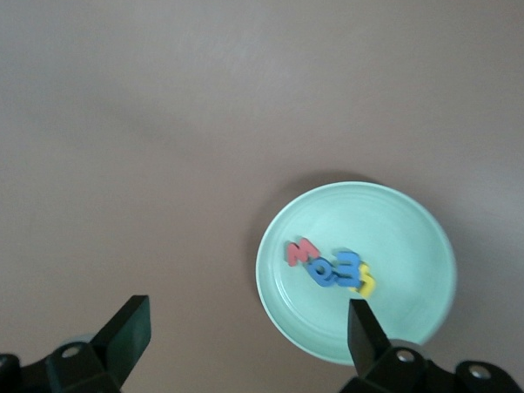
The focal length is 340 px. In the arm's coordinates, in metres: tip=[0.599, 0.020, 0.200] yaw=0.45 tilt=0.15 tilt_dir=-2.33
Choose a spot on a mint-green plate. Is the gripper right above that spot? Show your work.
Mint-green plate: at (373, 220)
Spot straight below the gripper: (287, 220)
Error right in the image ≈ 0.090 m
Error up in the image ≈ -0.001 m
Image right, in the arm's axes = (cos(yaw), sin(yaw)) = (cos(0.45), sin(0.45)) = (0.900, 0.435)
Image up, in the arm's axes = (-sin(yaw), cos(yaw)) = (-0.435, 0.900)
Move = error right * image right + error up * image up = 0.090 * (0.900, 0.435) + (-0.001) * (-0.435, 0.900) = (0.081, 0.038) m
Goal = tip + move = (0.599, 0.020) + (0.081, 0.038) = (0.680, 0.058) m
Distance to move = sqrt(0.081^2 + 0.038^2) = 0.089 m
Lined up (within 0.02 m)? 0.089 >= 0.02, so no
